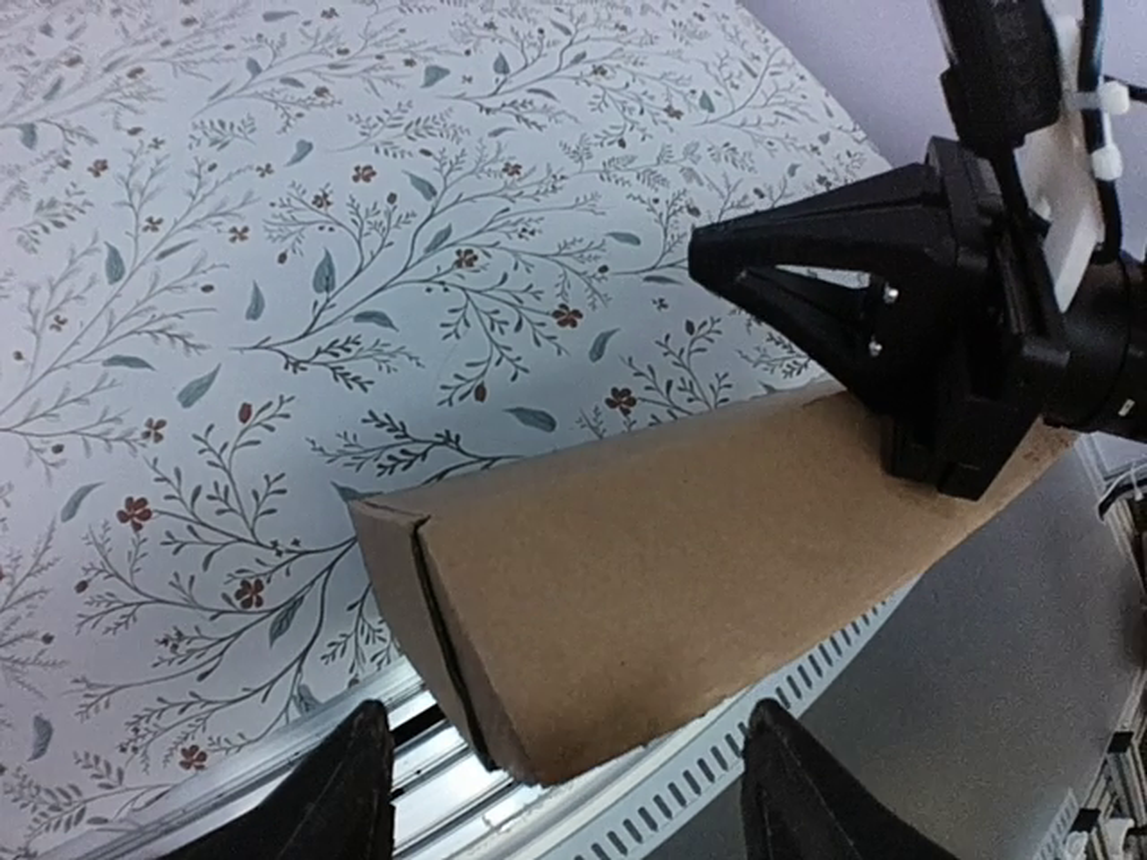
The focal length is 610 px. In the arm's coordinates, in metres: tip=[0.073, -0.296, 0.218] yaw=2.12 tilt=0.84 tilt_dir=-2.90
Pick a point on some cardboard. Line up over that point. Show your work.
Cardboard: at (579, 599)
Going straight down, the gripper lands at: (550, 728)
Offset right in the image ≈ 0.008 m
Offset up in the image ≈ 0.026 m
Image right, in the arm's axes = (cos(yaw), sin(yaw)) = (cos(2.12), sin(2.12)) = (-0.522, 0.853)
Image up, in the arm's axes = (-sin(yaw), cos(yaw)) = (-0.853, -0.522)
Move = offset right × image right + offset up × image up = 0.008 × (-0.522, 0.853) + 0.026 × (-0.853, -0.522) = (-0.026, -0.007) m
New position = tip + move = (0.073, -0.296) + (-0.026, -0.007) = (0.047, -0.303) m
Distance to move = √((-0.026)² + (-0.007)²) = 0.027 m
Lined up already (within 0.02 m)? 0.027 ≥ 0.02, so no
